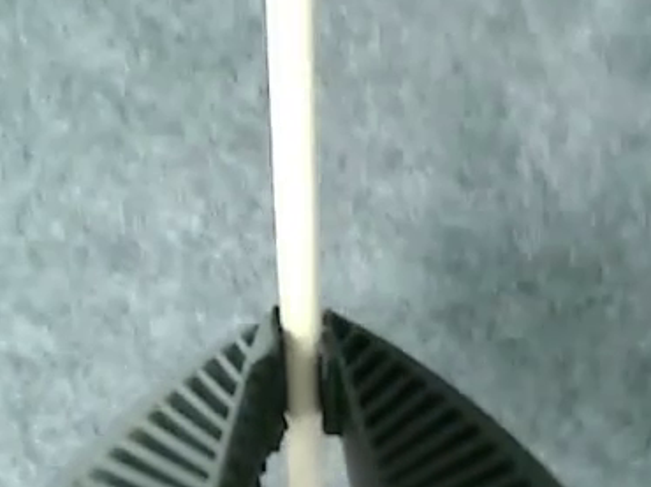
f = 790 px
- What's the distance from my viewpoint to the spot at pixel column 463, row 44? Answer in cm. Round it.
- Looks like 18 cm.
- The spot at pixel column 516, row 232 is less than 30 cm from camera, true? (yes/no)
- yes
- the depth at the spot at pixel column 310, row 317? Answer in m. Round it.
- Its depth is about 0.13 m.
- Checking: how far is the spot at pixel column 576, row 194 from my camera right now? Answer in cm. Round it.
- Depth: 18 cm.
